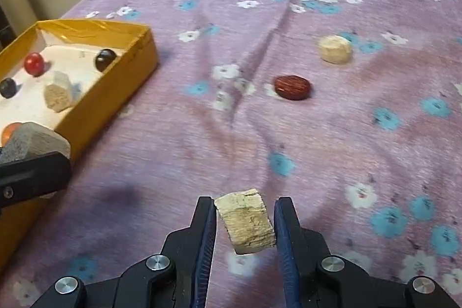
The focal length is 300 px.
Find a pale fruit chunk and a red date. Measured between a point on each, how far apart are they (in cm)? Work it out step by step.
Pale fruit chunk: at (246, 227), depth ≈ 10.6 cm
Red date: at (292, 87), depth ≈ 22.7 cm
Difference across the image ≈ 7.6 cm
Depth difference = 22.7 - 10.6 = 12.1 cm
Straight-line distance = sqrt(difference across the image^2 + depth difference^2) = sqrt(7.6^2 + 12.1^2) = 14.3 cm
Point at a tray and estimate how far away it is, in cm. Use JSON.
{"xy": [125, 75], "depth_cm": 25.3}
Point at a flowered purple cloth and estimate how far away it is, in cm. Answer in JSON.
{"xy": [392, 144], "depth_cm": 19.2}
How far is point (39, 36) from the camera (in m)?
0.352
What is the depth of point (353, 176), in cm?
18.1
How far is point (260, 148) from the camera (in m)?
0.205
